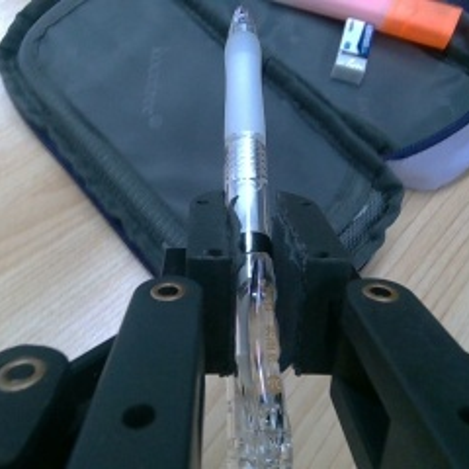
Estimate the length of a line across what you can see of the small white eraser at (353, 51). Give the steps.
Physical span ≈ 1.8 cm
Edges: (338, 47), (368, 55)
Span in pixels = sqrt((368 - 338)^2 + (55 - 47)^2) = 31 px
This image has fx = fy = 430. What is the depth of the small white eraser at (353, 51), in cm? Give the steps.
Depth = focal length * physical span / span in pixels = 430 * 1.8 / 31 = 25.0 cm
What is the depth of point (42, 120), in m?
0.213
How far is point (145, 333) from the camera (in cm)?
6.6
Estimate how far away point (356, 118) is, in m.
0.229
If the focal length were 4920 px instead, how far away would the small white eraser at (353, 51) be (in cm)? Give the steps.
Depth = focal length * physical span / span in pixels = 4920 * 1.8 / 31 = 285.7 cm
